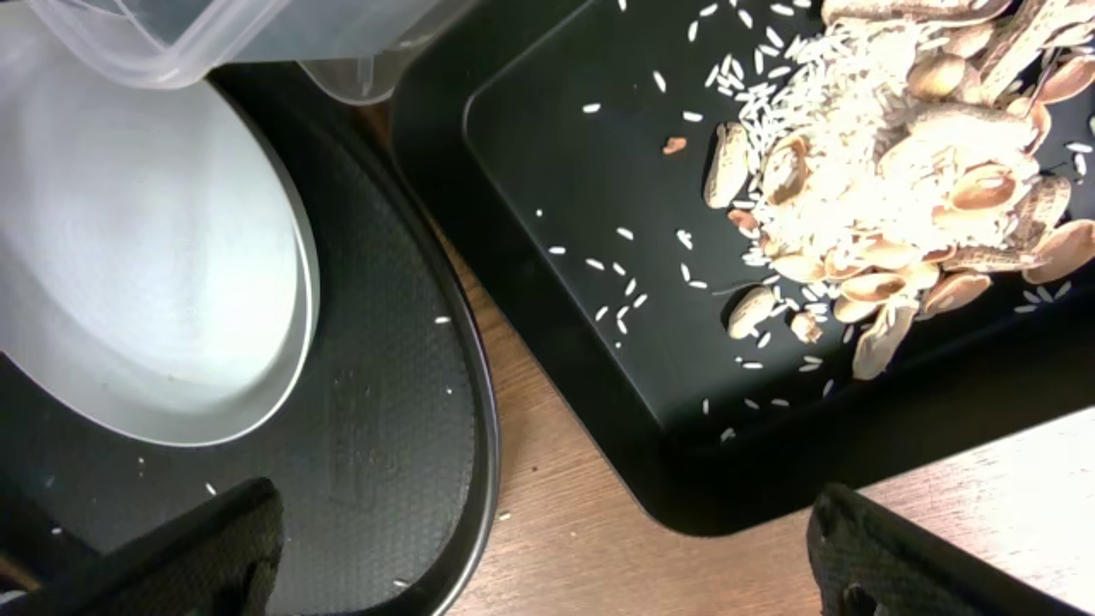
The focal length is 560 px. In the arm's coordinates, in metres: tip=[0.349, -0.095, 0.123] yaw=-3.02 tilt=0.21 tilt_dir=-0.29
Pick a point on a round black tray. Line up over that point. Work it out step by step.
Round black tray: at (373, 450)
Where the gripper would land: (609, 286)
Error right in the picture ≈ -0.109 m
Error up in the picture ≈ -0.089 m
Picture right, in the arm's axes = (cos(yaw), sin(yaw)) = (cos(-3.02), sin(-3.02)) = (-0.993, -0.121)
Picture up, in the arm's axes = (-sin(yaw), cos(yaw)) = (0.121, -0.993)
Move = error right × picture right + error up × picture up = -0.109 × (-0.993, -0.121) + (-0.089) × (0.121, -0.993) = (0.097, 0.102) m
Target = tip + move = (0.349, -0.095) + (0.097, 0.102) = (0.446, 0.007) m
Length of the move = √(0.097² + 0.102²) = 0.141 m
Lined up before moving (within 0.02 m)? 0.141 ≥ 0.02, so no
